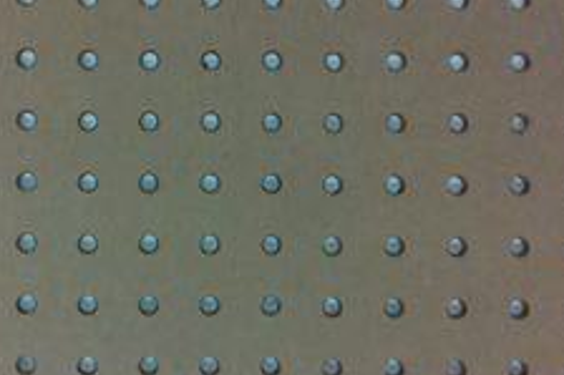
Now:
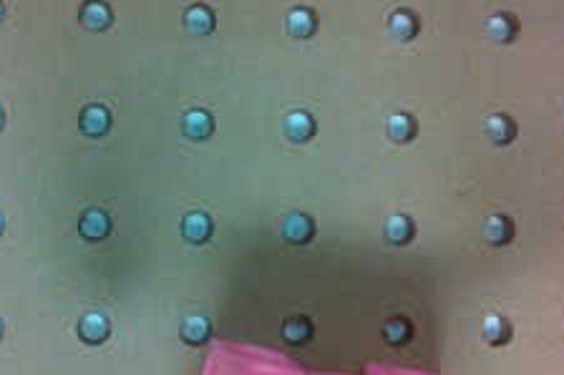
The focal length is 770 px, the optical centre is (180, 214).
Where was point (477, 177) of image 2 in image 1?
out of view
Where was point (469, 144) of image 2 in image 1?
out of view
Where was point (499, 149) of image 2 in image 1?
out of view
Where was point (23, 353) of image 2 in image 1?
out of view
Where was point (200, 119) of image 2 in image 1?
out of view
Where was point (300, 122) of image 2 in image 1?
out of view
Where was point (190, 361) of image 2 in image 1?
out of view
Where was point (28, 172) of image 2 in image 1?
out of view
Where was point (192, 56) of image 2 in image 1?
out of view
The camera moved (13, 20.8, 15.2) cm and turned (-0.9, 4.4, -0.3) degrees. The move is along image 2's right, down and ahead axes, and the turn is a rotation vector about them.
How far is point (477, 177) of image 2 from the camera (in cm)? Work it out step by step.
Match in image 1: out of view, so can't triangulate
Depth by eye ≈ 18.4 cm
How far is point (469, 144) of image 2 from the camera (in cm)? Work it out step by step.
Match in image 1: out of view, so can't triangulate
Depth by eye ≈ 18.3 cm
